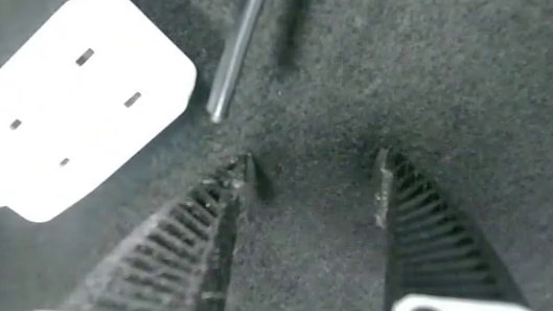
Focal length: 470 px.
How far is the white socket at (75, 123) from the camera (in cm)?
10.9
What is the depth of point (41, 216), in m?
0.12
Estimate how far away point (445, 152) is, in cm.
12.5
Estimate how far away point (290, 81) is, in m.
0.12
